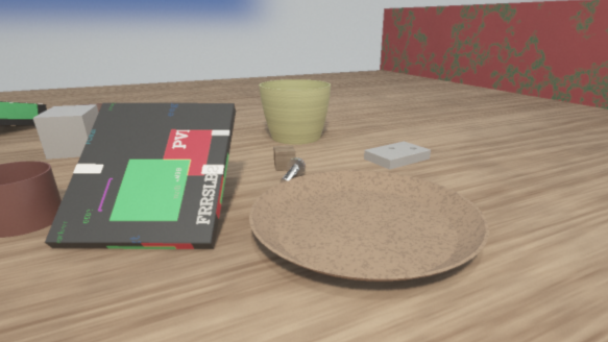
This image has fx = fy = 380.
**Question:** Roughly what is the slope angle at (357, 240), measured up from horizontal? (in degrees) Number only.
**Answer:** 0

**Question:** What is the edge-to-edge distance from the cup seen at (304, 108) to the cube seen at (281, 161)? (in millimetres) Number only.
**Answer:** 68

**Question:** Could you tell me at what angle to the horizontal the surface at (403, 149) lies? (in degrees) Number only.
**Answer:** 0

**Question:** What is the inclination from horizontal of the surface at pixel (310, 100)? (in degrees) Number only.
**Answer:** 85

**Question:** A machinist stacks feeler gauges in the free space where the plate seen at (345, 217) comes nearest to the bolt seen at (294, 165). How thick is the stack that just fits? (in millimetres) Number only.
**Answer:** 13

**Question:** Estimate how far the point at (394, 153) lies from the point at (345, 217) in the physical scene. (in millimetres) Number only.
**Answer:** 159

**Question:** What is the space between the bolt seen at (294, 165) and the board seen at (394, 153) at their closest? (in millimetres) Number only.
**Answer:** 85

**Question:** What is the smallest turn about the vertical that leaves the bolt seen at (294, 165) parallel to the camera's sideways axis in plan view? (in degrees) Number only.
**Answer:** 75

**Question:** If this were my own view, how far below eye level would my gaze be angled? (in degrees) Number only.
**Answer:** 20

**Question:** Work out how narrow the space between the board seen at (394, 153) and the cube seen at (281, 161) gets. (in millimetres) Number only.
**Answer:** 84

